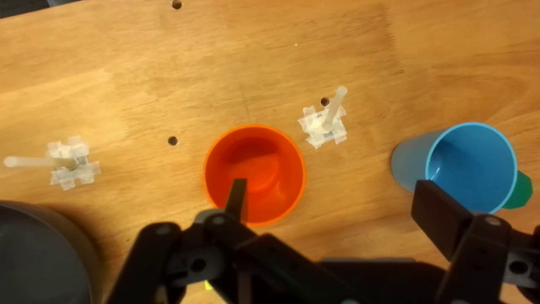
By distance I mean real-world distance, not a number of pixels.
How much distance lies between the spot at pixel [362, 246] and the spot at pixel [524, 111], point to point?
~23.0 centimetres
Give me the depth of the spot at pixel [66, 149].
~30.2 centimetres
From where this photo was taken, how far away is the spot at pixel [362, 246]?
~33.1 centimetres
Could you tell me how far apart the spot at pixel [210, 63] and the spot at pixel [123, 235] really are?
~19.3 centimetres
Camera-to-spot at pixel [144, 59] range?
~30.4 centimetres
